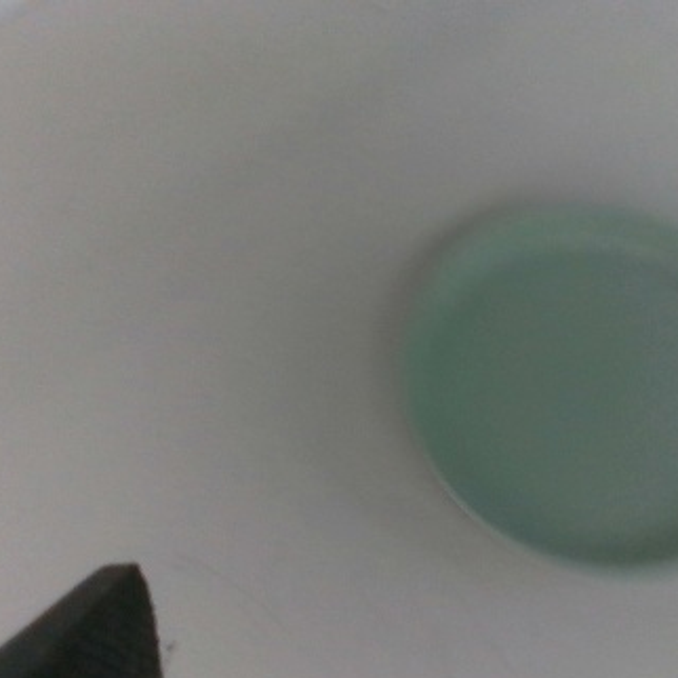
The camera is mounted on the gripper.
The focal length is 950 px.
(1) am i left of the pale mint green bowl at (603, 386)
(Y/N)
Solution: Y
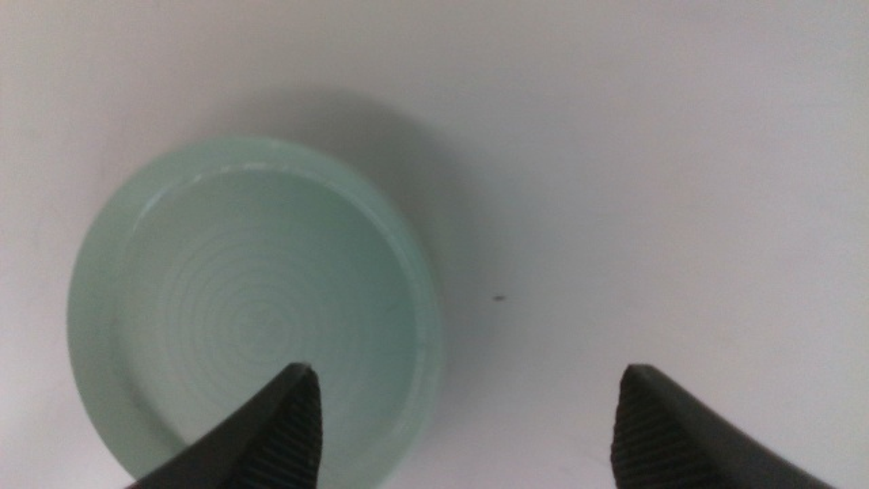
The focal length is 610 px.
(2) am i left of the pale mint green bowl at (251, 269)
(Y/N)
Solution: N
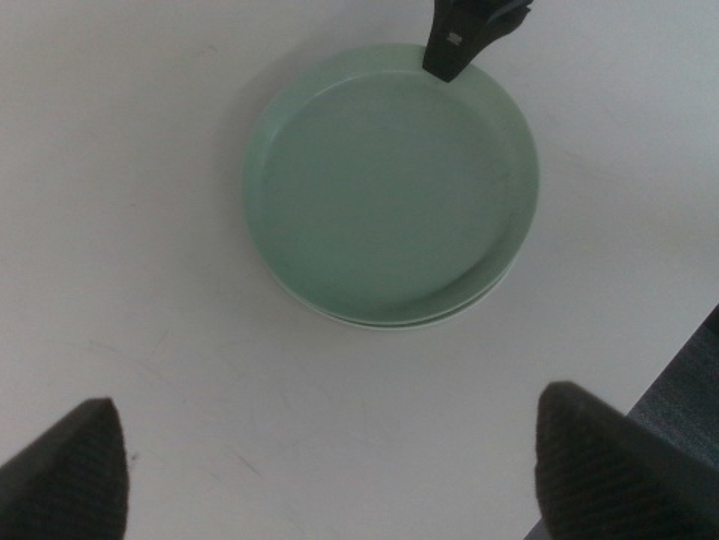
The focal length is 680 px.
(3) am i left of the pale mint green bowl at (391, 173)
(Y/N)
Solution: Y
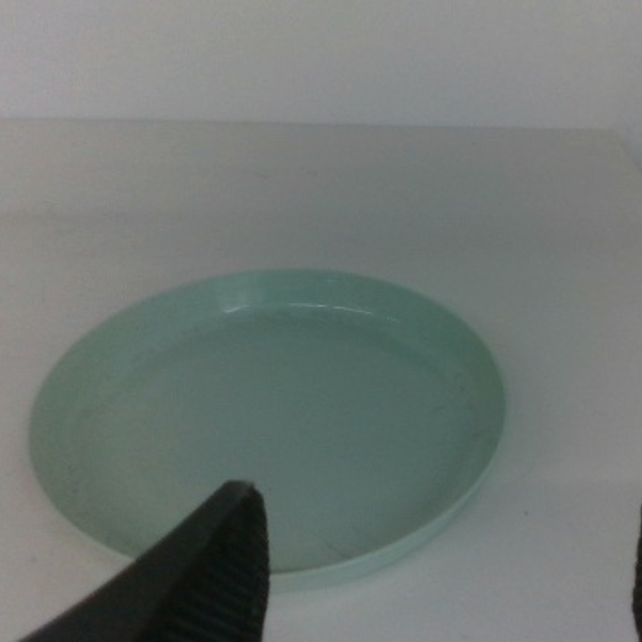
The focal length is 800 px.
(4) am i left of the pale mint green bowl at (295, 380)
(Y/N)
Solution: N
